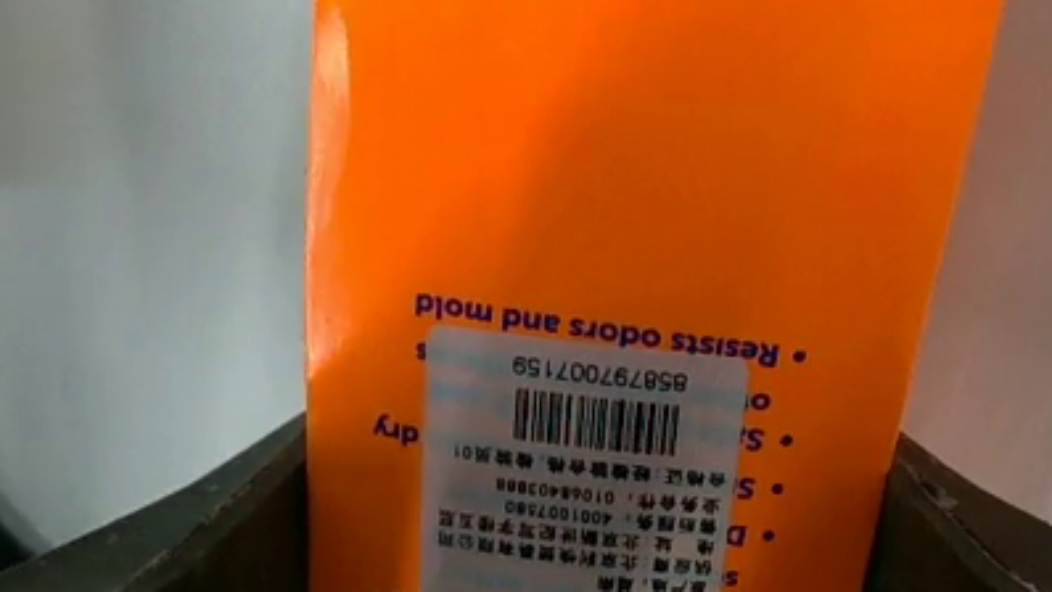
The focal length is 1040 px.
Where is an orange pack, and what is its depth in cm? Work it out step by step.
Position in the image: (648, 72)
Endpoints: (308, 311), (900, 406)
Size in the image = √((900 - 308)² + (406 - 311)²) = 600 px
Actual size ≈ 6.5 cm
Depth = focal length · actual size / size in the image = 1040 · 6.5 / 600 = 11.3 cm
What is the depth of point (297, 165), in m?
0.252
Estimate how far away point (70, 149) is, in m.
0.311
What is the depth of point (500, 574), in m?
0.117
